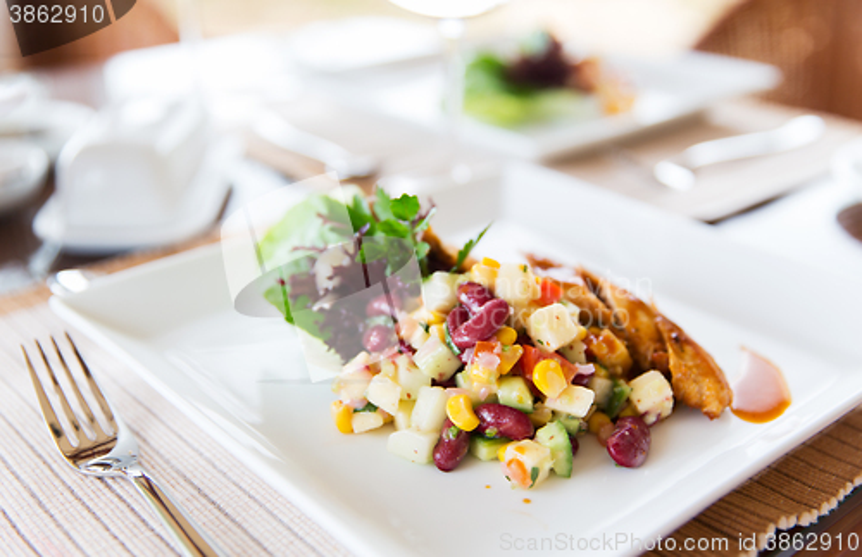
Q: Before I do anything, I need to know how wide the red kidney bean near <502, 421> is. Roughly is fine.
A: It measures about 1 cm.
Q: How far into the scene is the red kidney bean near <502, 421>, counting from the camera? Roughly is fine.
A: Around 33 cm.
